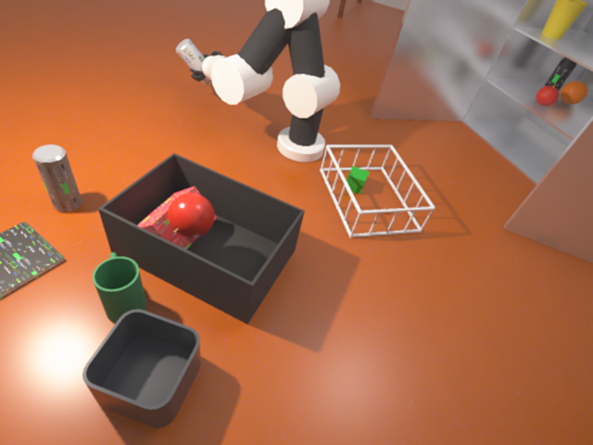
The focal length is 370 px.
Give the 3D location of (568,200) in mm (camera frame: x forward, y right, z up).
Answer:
(845, 620, 50)

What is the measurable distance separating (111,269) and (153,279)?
98mm

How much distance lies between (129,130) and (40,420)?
0.715 metres

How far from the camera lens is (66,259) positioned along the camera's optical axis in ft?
2.252

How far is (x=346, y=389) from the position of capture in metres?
0.602

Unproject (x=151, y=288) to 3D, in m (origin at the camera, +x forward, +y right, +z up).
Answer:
(0.672, -0.263, -0.120)

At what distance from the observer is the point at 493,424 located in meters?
0.602

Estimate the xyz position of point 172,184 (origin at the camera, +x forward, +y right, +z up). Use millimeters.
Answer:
(799, -267, 83)

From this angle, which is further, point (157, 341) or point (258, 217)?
point (258, 217)

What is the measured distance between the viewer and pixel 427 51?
1114 millimetres

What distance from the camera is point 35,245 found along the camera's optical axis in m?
0.685

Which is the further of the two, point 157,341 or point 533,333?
point 533,333

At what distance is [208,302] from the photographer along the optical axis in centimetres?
66.6

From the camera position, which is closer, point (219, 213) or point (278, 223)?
point (278, 223)

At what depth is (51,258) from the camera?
0.672m

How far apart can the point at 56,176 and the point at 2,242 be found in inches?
5.99

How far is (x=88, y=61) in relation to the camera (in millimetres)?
1211

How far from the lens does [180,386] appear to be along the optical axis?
1.650 feet

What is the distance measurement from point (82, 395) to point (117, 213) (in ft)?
0.978

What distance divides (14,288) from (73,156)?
377 mm

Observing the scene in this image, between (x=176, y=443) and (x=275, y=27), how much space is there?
2.656 ft
